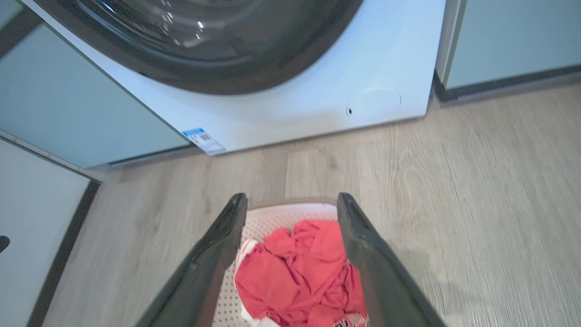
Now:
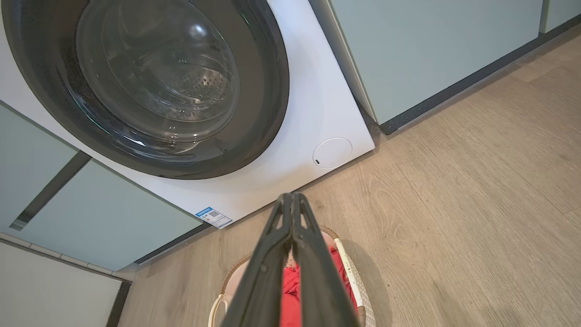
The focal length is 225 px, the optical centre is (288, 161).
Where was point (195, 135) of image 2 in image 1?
[201, 25]
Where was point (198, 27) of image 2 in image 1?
out of view
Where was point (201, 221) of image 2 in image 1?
[188, 141]
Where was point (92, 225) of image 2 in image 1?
[51, 113]
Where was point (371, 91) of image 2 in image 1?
[467, 40]
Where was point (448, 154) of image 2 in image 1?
[508, 153]
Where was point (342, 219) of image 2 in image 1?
[355, 187]
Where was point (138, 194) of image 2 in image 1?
[110, 89]
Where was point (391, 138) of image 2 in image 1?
[444, 108]
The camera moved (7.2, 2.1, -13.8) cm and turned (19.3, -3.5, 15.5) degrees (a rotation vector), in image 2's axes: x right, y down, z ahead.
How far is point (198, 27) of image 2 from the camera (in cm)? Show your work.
Same point in image 1: out of view, so can't triangulate
Depth ≈ 40.1 cm
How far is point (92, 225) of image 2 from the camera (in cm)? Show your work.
Same point in image 1: (51, 113)
Lens distortion: too large to triangulate
Depth ≈ 73.1 cm
